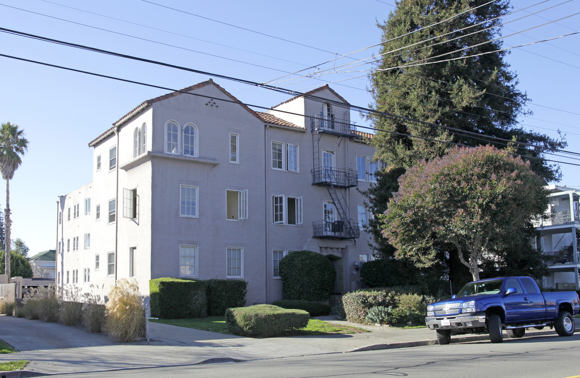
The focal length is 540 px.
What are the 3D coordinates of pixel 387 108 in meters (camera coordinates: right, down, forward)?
(4.82, -3.96, 26.53)

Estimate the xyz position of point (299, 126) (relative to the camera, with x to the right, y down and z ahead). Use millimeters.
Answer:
(569, -3646, 31422)

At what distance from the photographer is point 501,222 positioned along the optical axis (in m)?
19.1

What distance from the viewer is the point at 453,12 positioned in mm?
24484

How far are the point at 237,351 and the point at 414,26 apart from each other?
19.1 metres

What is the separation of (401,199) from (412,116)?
626 centimetres

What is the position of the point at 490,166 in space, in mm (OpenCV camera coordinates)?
(7302, -813, 19547)

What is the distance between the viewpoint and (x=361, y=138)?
33875 mm

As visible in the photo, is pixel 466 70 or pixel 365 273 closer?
pixel 466 70

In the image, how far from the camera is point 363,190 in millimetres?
33000

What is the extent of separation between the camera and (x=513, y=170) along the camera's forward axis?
19.7 metres

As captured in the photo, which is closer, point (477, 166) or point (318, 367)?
point (318, 367)

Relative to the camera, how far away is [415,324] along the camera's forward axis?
21.0 meters

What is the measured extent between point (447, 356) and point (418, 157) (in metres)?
14.8

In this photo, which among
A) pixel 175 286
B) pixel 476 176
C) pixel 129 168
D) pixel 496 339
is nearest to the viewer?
pixel 496 339

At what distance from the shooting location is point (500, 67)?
87.8 feet

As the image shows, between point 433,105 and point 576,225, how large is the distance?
772 inches

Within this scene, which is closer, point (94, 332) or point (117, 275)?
point (94, 332)

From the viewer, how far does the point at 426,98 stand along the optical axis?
25156 millimetres

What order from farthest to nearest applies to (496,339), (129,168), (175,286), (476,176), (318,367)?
(129,168) > (175,286) > (476,176) > (496,339) > (318,367)

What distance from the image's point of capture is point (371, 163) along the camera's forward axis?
34375 mm

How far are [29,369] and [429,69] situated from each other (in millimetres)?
20856

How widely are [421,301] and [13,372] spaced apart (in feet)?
50.3
